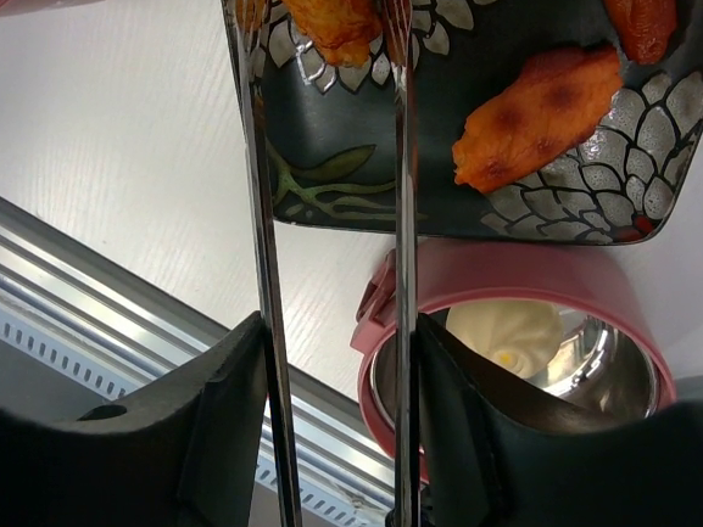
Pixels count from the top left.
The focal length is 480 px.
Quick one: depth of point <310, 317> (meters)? 0.312
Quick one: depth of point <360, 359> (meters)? 0.323
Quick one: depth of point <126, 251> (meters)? 0.318
